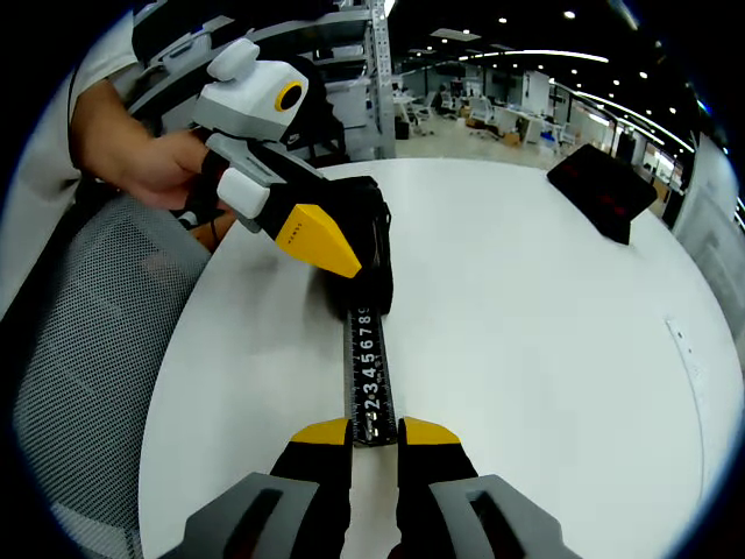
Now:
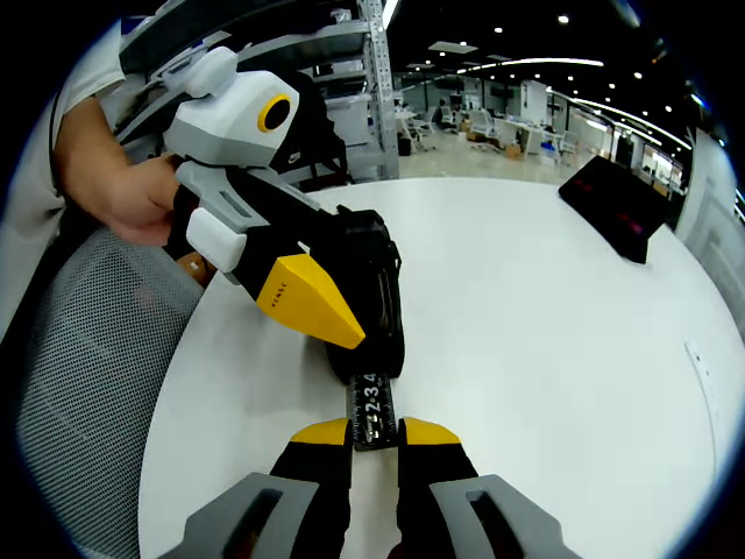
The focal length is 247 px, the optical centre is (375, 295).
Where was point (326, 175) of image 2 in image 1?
[324, 155]
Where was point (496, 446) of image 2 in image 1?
[479, 381]
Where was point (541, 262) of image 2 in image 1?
[524, 234]
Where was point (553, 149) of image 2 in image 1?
[553, 140]
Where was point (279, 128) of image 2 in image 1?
[291, 109]
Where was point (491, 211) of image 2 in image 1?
[481, 189]
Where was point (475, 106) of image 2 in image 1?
[476, 93]
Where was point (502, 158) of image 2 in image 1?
[500, 146]
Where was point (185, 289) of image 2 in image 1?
[194, 254]
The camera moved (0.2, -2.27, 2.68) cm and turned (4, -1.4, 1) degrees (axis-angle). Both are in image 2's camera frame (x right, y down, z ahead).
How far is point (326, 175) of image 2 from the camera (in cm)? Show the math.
Match in image 1: (324, 155)
Lens distortion: too large to triangulate
Depth by eye ≈ 89.9 cm
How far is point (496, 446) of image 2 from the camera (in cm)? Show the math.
Match in image 1: (479, 381)
Lens distortion: too large to triangulate
Depth by eye ≈ 11.1 cm
